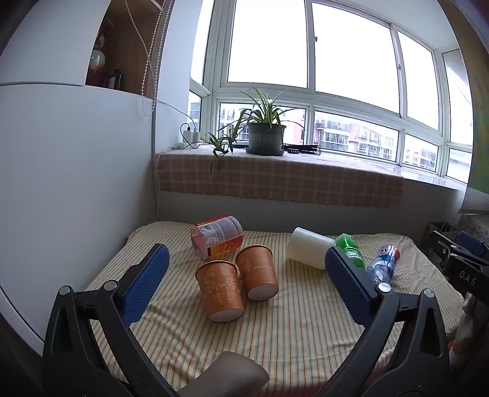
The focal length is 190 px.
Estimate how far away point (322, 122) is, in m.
1.24
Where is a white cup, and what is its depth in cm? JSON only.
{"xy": [308, 247], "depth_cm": 36.3}
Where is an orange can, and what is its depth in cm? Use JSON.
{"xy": [216, 236], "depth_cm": 37.5}
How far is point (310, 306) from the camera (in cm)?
27.1
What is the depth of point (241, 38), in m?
1.06
